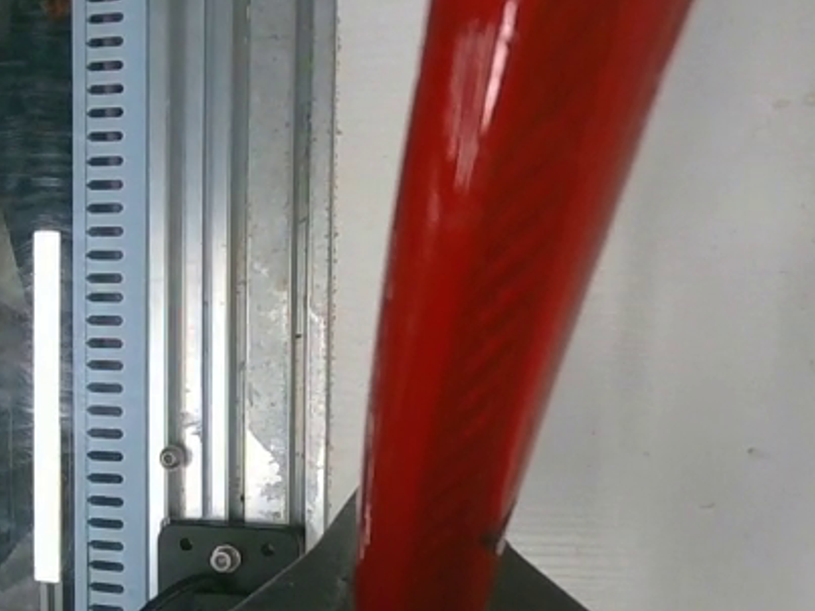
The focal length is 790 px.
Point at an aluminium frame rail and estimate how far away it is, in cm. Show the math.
Position in the image: (203, 19)
Opposite edges: (73, 276), (328, 277)
Apparent size = √((328 − 73)² + (277 − 276)²) = 255 px
Actual size ≈ 12.6 cm
Distance = focal length × actual size / apparent size = 790 × 12.6 / 255 = 39.0 cm
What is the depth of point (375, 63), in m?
0.346
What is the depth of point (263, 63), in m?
0.357
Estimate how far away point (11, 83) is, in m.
0.375
